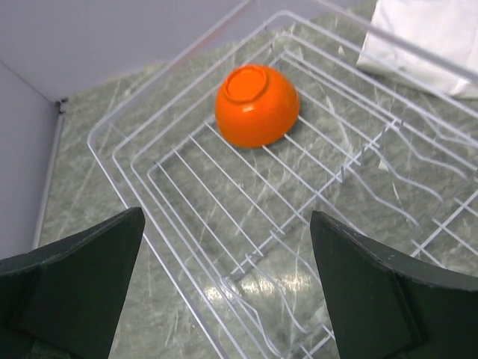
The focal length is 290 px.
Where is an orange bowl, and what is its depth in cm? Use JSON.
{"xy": [258, 102], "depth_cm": 34.3}
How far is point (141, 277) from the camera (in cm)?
37.5
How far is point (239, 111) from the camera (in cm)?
35.2
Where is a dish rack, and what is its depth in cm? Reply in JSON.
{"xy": [377, 153], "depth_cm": 35.4}
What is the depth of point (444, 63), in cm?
34.9
